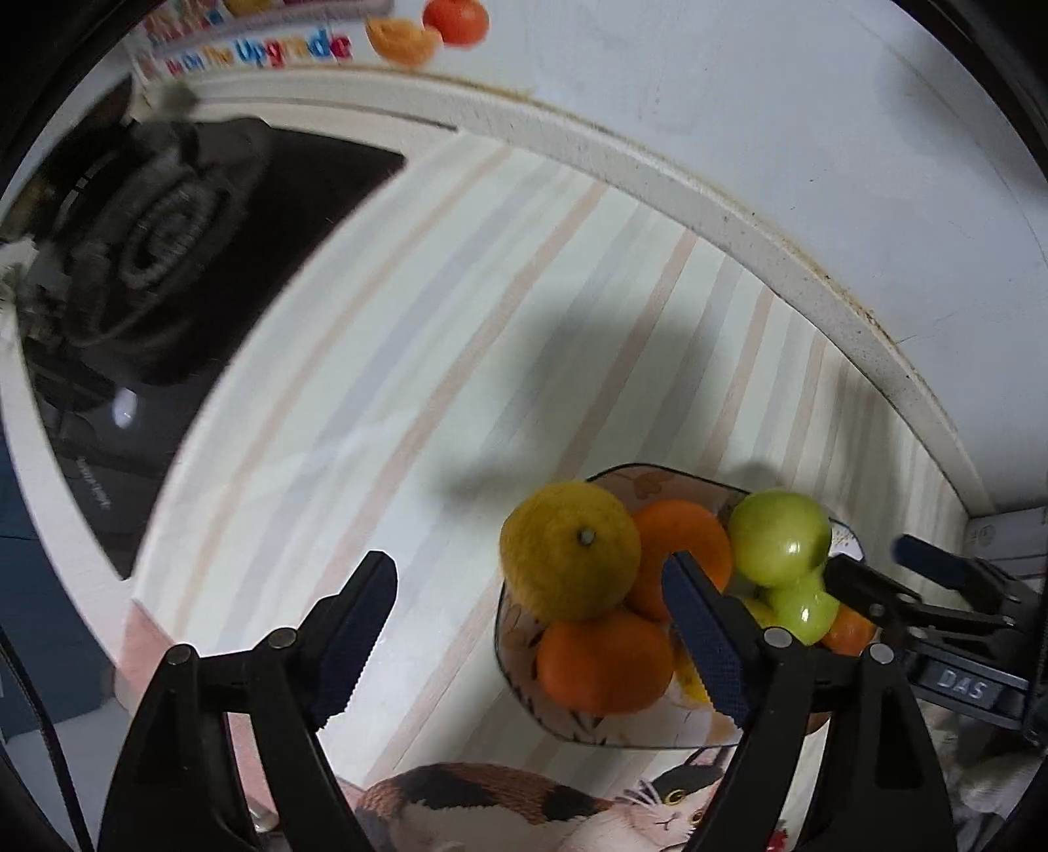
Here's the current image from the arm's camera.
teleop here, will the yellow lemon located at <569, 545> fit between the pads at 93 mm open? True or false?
true
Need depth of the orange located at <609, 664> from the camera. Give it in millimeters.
~146 mm
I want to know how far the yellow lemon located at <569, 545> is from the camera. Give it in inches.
~5.4 in
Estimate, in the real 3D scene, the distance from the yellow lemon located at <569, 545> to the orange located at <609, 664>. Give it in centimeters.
~5.9 cm
